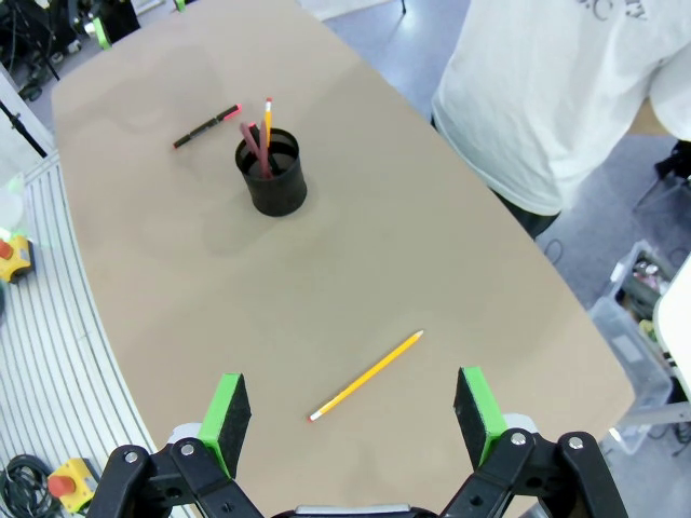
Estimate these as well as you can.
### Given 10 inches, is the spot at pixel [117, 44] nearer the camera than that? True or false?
False.

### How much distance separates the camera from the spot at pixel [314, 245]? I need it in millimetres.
536 millimetres.

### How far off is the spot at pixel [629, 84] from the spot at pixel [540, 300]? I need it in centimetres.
33.3 centimetres.

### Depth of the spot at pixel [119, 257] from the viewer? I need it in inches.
21.0 inches.

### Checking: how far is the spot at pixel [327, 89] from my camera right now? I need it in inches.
25.2 inches.

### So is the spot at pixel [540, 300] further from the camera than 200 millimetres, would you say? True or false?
True.

